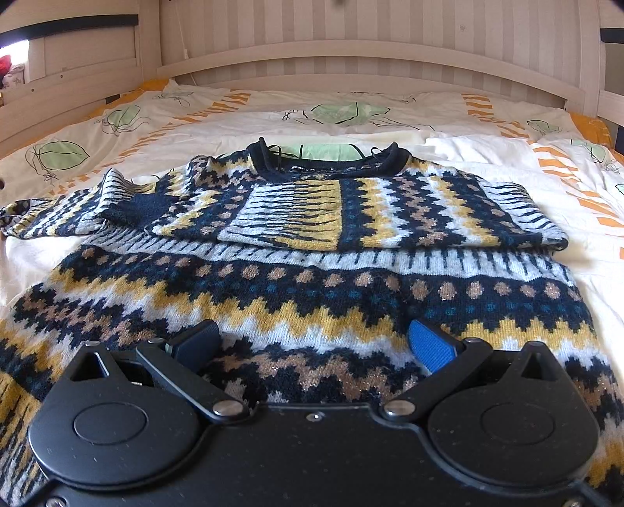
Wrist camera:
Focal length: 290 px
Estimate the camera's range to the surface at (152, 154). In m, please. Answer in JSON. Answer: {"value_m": 0.458}
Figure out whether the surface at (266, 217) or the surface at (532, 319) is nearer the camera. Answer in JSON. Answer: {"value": "surface at (532, 319)"}
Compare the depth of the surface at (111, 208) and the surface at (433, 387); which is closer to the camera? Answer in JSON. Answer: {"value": "surface at (433, 387)"}
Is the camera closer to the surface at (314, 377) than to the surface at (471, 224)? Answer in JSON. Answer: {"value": true}
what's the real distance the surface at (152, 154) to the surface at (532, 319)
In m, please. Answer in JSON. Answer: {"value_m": 0.580}
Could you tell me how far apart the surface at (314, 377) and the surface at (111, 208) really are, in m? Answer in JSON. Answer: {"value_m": 0.251}
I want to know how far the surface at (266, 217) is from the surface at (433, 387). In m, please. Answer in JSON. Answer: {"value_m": 0.185}
